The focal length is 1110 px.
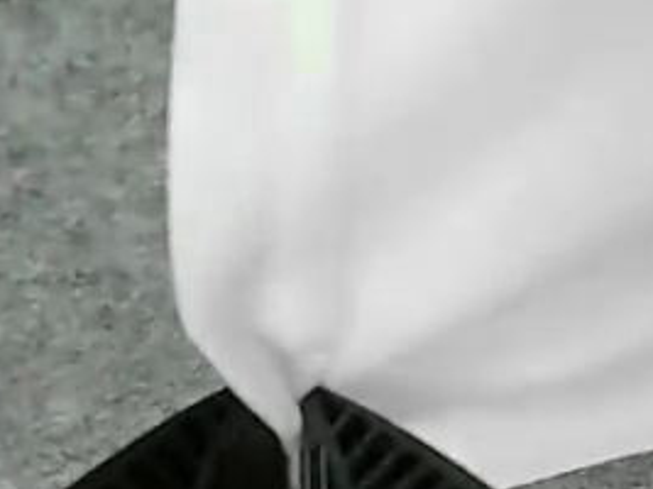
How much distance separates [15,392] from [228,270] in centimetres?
4.4

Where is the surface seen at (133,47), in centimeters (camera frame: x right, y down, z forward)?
(-2.2, -2.2, 12.5)

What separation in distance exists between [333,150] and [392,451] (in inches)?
1.32

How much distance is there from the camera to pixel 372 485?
0.108 m

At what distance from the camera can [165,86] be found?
0.418 ft

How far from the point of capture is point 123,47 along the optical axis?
0.409 feet

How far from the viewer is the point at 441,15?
116 mm

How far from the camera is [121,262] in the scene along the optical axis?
0.471ft

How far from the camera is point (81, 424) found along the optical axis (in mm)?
161

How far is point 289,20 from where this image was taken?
0.381 ft

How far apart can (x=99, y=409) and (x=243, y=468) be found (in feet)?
0.168

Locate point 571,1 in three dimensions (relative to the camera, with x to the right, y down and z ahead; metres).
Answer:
(0.026, -0.026, 0.116)

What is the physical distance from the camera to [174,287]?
147 mm

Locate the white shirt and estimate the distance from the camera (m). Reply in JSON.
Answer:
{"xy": [637, 40], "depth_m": 0.119}

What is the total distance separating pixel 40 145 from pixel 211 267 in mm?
25

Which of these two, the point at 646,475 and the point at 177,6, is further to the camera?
the point at 646,475
